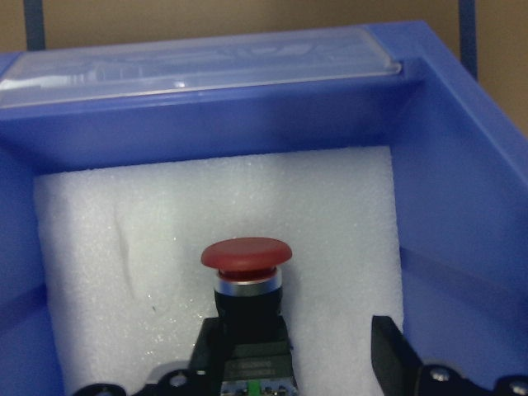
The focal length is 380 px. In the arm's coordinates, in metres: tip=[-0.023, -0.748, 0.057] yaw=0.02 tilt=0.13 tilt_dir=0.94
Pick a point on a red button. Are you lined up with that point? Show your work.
Red button: pixel (246, 255)
Where the gripper would land: (287, 316)
Gap right in the picture ≈ -0.020 m
Gap up in the picture ≈ 0.035 m
Picture right, in the arm's axes = (cos(yaw), sin(yaw)) = (cos(0.02), sin(0.02)) = (1.000, 0.020)
Picture up, in the arm's axes = (-sin(yaw), cos(yaw)) = (-0.020, 1.000)
Move = gap right * picture right + gap up * picture up = -0.020 * (1.000, 0.020) + 0.035 * (-0.020, 1.000) = (-0.021, 0.035) m
Goal = tip + move = (-0.023, -0.748) + (-0.021, 0.035) = (-0.044, -0.713) m
Distance to move = sqrt((-0.021)^2 + 0.035^2) = 0.041 m
Lined up (within 0.02 m)? 0.041 >= 0.02, so no
